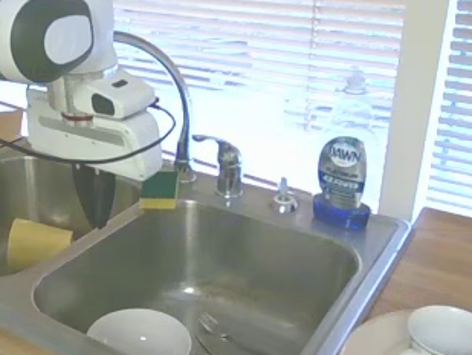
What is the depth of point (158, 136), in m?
0.69
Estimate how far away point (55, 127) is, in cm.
75.2
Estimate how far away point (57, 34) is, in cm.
58.0
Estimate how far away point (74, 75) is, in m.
0.67
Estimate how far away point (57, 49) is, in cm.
58.5
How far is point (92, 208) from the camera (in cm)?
79.2
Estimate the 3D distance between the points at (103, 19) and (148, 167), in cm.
17.1
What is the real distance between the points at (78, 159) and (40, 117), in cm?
7.7
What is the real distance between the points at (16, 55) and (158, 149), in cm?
20.3
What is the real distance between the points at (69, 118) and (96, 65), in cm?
7.7
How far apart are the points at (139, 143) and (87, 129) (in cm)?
8.3
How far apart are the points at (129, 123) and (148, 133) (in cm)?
2.8
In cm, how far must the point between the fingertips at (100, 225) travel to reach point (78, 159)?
10.4
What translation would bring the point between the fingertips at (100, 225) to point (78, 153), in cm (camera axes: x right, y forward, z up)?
-2.0, -6.1, 9.3
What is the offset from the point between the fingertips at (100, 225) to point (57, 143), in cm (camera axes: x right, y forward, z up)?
-5.0, -4.3, 10.7
